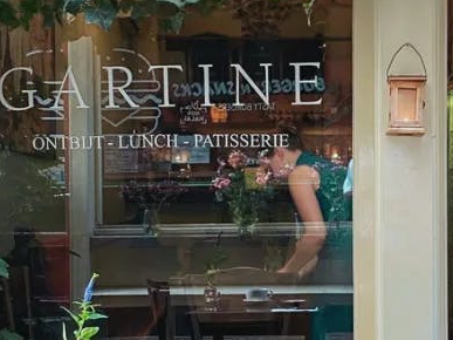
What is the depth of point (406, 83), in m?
3.422
